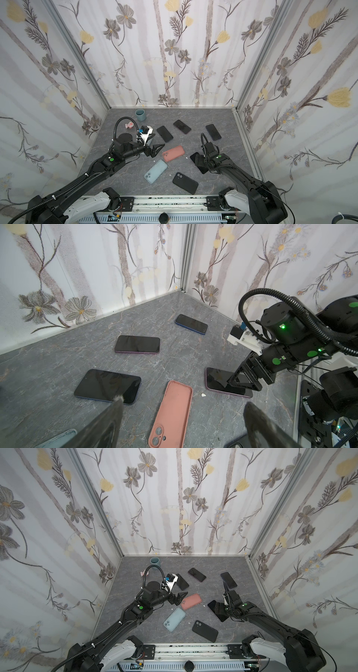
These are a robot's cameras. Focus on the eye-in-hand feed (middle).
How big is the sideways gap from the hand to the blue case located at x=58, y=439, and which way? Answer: Approximately 0.246 m to the left.
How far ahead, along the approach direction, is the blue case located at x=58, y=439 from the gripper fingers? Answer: 0.076 m.
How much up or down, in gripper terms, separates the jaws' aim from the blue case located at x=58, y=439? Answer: 0.196 m down in the tool frame.
